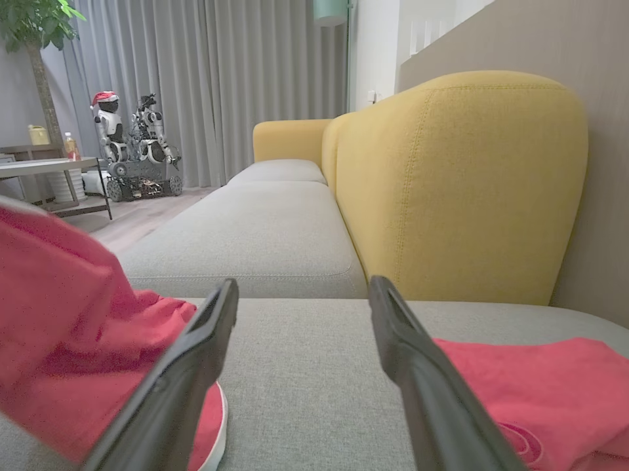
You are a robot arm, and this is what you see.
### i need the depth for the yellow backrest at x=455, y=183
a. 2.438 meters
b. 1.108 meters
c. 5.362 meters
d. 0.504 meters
d

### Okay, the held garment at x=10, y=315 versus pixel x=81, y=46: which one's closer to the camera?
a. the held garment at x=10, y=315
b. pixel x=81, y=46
a

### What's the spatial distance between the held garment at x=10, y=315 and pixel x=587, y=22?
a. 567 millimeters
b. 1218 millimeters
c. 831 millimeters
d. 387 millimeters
c

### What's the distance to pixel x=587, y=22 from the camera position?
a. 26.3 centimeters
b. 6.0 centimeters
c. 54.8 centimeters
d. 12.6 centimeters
c

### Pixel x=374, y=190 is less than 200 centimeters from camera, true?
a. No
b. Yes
b

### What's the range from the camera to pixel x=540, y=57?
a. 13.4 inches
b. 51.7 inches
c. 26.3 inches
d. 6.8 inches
c

